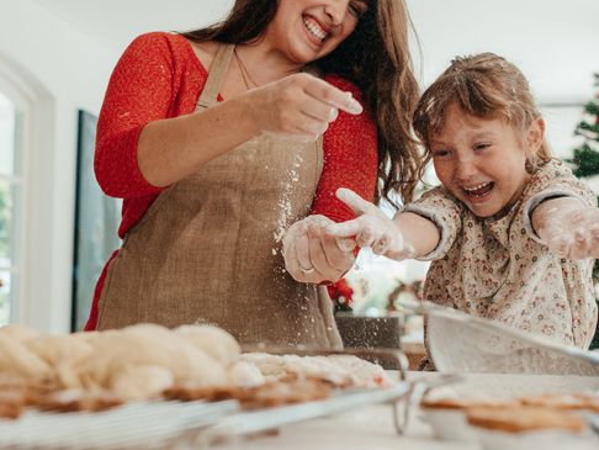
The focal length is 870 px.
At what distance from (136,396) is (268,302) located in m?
1.00

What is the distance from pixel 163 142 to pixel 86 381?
731 mm

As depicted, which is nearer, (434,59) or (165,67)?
(165,67)

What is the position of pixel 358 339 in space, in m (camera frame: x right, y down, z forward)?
(0.17, 0.33, 2.48)

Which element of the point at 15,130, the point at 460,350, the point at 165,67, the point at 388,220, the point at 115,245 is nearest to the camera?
the point at 460,350

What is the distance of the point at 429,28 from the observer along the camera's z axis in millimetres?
5982

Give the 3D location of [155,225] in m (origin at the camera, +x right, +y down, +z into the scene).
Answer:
(-0.25, 0.00, 1.51)

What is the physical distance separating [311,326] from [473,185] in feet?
1.20

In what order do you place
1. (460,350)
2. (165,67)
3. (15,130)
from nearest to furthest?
(460,350) < (165,67) < (15,130)

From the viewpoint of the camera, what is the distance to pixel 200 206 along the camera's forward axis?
1519 mm

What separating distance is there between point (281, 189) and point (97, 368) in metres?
1.03

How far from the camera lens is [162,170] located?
1.26m

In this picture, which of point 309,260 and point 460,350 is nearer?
point 460,350

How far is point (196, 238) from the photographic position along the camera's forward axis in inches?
58.5

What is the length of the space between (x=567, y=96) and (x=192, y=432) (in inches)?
316

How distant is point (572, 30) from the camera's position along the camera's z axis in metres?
6.04

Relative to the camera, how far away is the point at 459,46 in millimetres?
6397

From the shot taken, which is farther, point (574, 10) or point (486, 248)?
point (574, 10)

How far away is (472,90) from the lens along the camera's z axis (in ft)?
4.71

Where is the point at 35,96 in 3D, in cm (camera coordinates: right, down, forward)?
(-171, -83, 558)

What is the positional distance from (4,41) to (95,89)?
1.22 m

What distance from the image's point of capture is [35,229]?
5.55 m

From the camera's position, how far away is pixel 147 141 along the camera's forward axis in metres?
1.26
